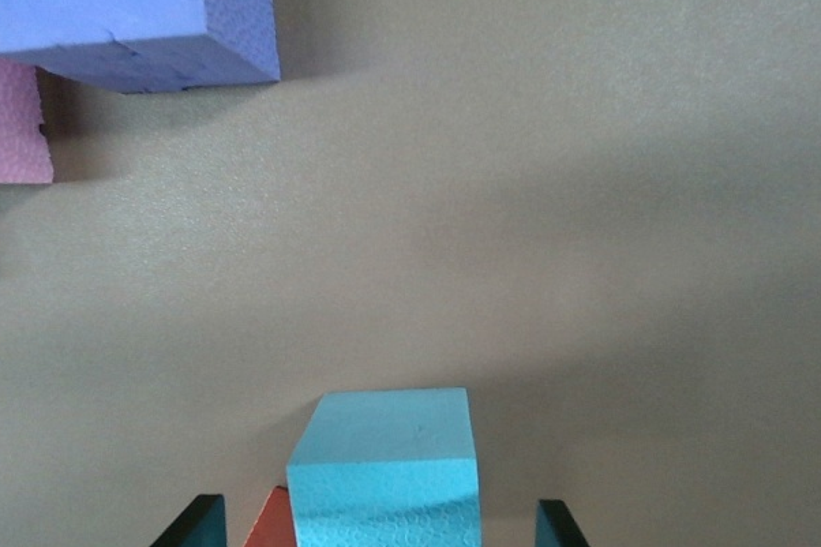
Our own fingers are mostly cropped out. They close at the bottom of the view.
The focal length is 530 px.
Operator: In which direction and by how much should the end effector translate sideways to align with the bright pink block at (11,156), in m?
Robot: 0.134 metres left
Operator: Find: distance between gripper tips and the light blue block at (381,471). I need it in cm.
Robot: ~1.8 centimetres
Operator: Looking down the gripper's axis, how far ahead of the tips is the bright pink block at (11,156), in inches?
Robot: ~1.3 inches
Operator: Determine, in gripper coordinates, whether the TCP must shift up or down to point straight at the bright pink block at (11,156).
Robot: up
